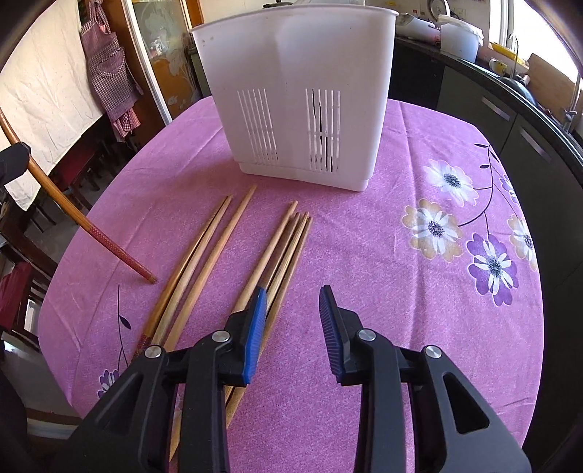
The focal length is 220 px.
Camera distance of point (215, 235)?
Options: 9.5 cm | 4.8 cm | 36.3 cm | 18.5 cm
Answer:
18.5 cm
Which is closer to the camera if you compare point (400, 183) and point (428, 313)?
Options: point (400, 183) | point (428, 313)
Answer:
point (428, 313)
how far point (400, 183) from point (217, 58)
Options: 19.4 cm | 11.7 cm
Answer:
19.4 cm
